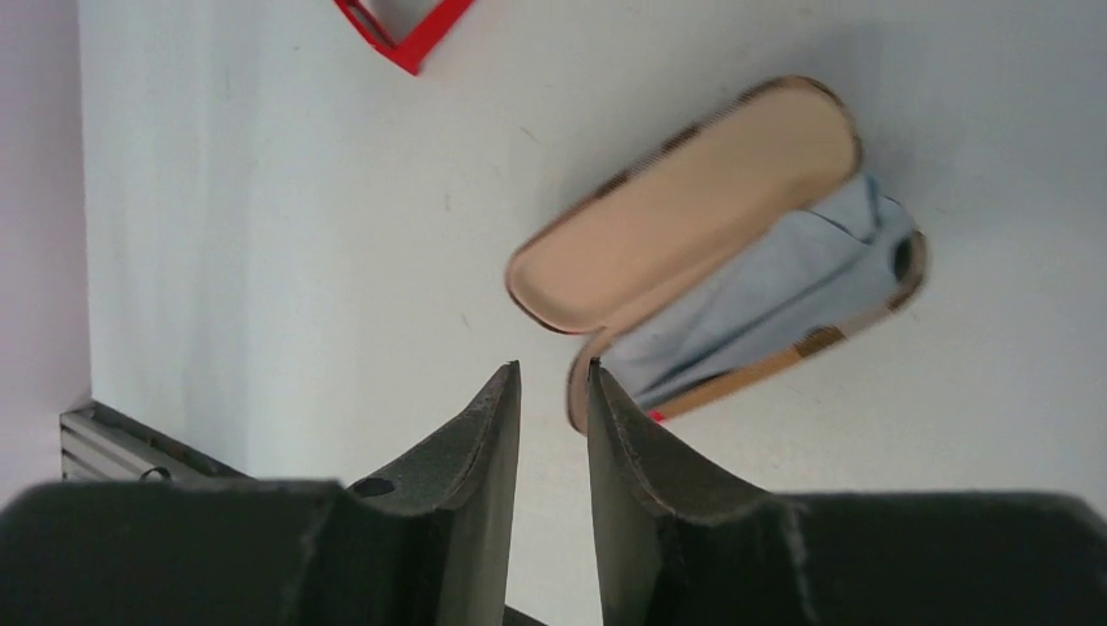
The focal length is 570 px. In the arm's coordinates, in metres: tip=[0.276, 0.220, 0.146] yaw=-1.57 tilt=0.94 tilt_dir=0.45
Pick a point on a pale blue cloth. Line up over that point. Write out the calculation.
Pale blue cloth: pixel (812, 277)
Going straight down, the gripper lands at: (701, 330)
Error right in the image ≈ 0.048 m
Error up in the image ≈ 0.026 m
Image right, in the arm's axes = (cos(yaw), sin(yaw)) = (cos(-1.57), sin(-1.57)) = (0.001, -1.000)
Image up, in the arm's axes = (-sin(yaw), cos(yaw)) = (1.000, 0.001)
Move = error right × image right + error up × image up = 0.048 × (0.001, -1.000) + 0.026 × (1.000, 0.001) = (0.026, -0.048) m
Goal = tip + move = (0.276, 0.220) + (0.026, -0.048) = (0.302, 0.172) m
Length of the move = √(0.026² + (-0.048)²) = 0.055 m
Already lined up (within 0.02 m)? 0.055 ≥ 0.02, so no
